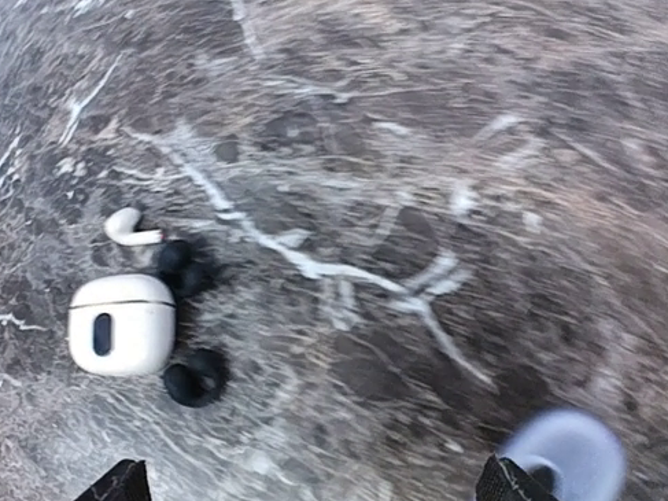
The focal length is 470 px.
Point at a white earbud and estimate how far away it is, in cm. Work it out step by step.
Position in the image: (122, 223)
Edge pixels: (134, 209), (134, 245)
Apparent span = 245 - 209 = 36 px
Actual span ~ 1.8 cm
Distance from the camera = focal length * actual span / apparent span = 470 * 1.8 / 36 = 23.5 cm
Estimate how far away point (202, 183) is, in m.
0.22
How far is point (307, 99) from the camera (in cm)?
22.4
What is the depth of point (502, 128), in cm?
19.5
